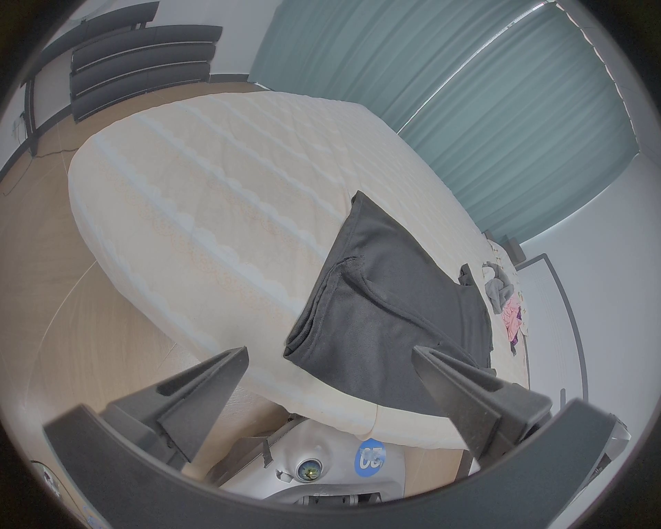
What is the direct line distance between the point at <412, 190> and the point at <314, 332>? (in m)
Best guess: 0.560m.
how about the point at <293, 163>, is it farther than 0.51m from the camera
No
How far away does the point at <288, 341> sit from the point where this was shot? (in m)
I'd say 0.157m.
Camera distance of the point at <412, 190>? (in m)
I'd estimate 0.532m.
